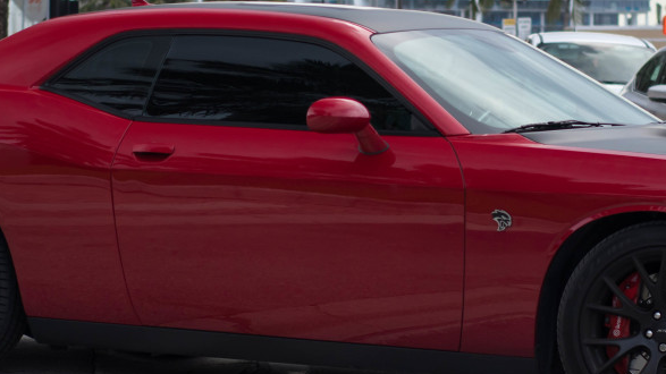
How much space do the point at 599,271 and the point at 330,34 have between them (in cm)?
134

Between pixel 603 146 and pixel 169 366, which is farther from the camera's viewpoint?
pixel 169 366

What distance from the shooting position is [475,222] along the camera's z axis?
5175mm

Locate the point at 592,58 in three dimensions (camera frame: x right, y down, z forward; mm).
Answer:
(3102, -1537, 18427)

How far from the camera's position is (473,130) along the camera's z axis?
17.4 ft

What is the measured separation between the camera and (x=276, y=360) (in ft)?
18.3

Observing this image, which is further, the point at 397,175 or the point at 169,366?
the point at 169,366

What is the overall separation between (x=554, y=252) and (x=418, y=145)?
23.5 inches

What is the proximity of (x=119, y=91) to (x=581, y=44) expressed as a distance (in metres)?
13.5

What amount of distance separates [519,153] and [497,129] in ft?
0.63

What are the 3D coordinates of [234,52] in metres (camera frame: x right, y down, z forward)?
(-0.36, -0.50, 5.75)

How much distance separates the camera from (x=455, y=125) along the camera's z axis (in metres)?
5.31

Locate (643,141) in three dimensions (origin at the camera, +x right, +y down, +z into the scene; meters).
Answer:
(1.07, -0.16, 5.31)

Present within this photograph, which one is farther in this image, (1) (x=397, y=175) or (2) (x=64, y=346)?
(2) (x=64, y=346)

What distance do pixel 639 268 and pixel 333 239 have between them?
1064 millimetres

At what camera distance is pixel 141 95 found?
19.1 feet

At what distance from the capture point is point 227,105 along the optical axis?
18.6 feet

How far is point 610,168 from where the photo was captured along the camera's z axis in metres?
5.05

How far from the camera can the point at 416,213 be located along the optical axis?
17.2 feet

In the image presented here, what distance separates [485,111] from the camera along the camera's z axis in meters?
5.45

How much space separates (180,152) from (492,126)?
113 centimetres
